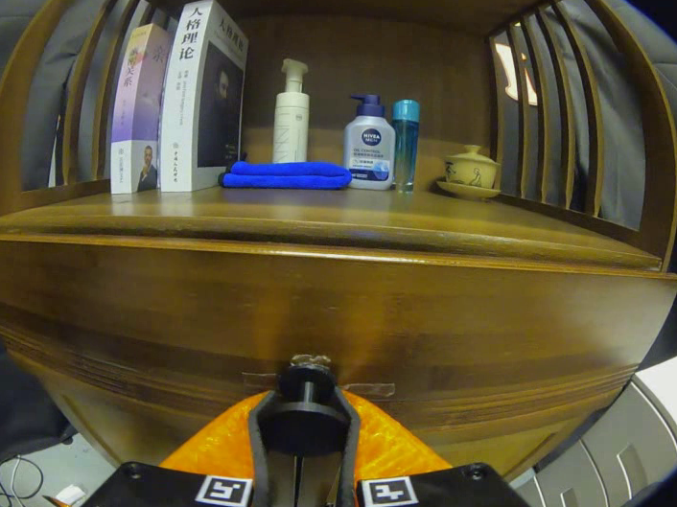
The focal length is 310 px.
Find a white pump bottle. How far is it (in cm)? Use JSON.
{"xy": [291, 116], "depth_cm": 33.5}
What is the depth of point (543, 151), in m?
0.278
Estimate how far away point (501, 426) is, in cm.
15.1
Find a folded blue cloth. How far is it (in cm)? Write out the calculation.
Position in the image: (285, 174)
Opposite edges: (222, 175), (351, 175)
Size in pixels = 351 - 222 = 129 px
True size: about 13.1 cm
Distance from the camera = focal length * true size / size in pixels = 310 * 13.1 / 129 = 31.5 cm
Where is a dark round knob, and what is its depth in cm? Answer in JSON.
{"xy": [305, 413], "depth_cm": 10.2}
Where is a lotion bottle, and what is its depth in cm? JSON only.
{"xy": [370, 147], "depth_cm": 32.8}
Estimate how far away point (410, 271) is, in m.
0.118
